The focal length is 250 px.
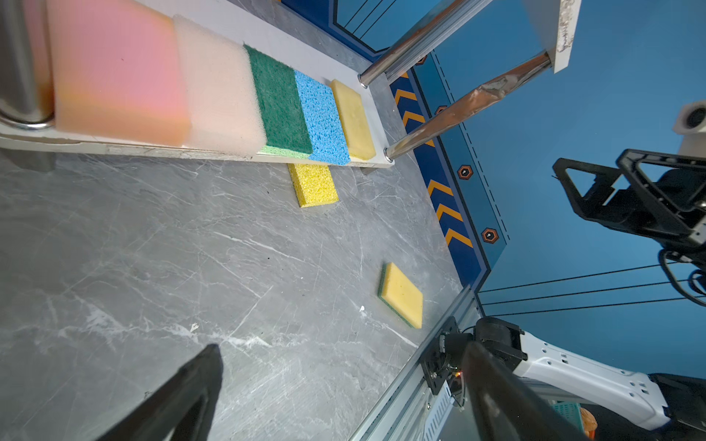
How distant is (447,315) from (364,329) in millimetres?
324

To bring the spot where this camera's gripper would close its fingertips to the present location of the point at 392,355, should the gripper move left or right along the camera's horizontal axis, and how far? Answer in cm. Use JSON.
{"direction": "right", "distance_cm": 8.4}

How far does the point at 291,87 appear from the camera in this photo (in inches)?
12.37

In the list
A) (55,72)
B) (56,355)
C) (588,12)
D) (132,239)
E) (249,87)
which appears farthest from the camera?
(588,12)

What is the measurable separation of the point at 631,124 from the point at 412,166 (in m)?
0.486

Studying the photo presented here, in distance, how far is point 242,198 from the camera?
0.312 m

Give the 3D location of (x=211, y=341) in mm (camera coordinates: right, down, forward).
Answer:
(-129, 114, 242)

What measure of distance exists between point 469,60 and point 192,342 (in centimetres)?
91.4

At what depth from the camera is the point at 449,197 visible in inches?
31.71

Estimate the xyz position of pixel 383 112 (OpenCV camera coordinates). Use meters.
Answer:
(0.117, -0.285, 0.726)

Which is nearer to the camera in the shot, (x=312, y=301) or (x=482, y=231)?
(x=312, y=301)

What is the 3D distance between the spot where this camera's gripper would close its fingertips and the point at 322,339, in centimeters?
26.5

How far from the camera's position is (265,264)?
0.308 meters

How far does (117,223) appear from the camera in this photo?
0.715 ft

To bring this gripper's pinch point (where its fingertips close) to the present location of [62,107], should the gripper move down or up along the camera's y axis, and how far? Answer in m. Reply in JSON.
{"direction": "up", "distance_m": 0.112}

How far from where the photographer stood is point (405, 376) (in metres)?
0.436

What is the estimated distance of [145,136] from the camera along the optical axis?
0.188 meters

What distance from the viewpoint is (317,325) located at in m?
0.335

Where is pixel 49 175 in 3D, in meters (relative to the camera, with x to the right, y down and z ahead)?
(-0.235, -0.030, 0.197)

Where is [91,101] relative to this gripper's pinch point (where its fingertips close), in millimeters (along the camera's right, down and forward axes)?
(-157, -118, 60)

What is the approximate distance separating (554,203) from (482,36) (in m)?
0.484

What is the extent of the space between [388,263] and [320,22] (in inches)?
23.12

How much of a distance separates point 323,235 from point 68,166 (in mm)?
280

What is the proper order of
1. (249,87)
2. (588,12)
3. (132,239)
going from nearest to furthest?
(132,239), (249,87), (588,12)

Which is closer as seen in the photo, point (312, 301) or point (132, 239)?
point (132, 239)

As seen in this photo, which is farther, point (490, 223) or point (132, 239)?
point (490, 223)

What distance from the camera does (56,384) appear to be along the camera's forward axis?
0.169 m
